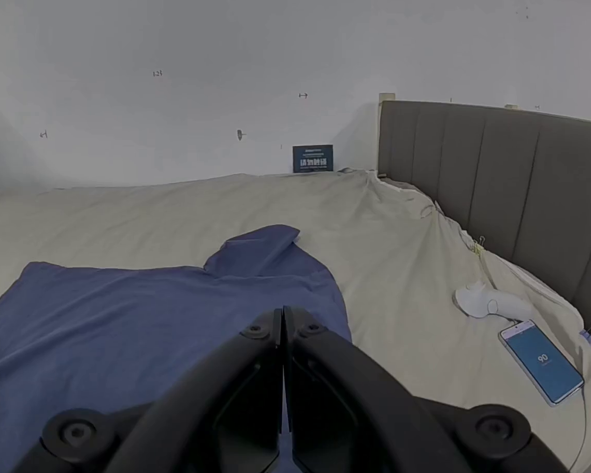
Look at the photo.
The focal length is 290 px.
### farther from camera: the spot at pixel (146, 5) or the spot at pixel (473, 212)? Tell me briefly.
It's the spot at pixel (146, 5).

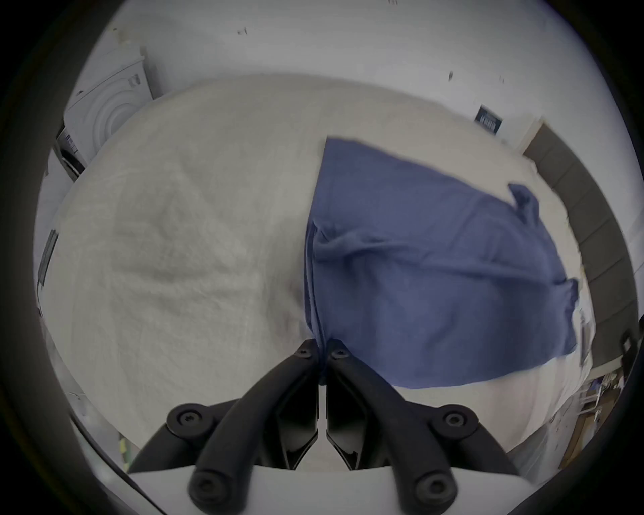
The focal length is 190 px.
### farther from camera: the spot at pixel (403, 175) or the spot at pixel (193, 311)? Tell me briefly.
It's the spot at pixel (403, 175).

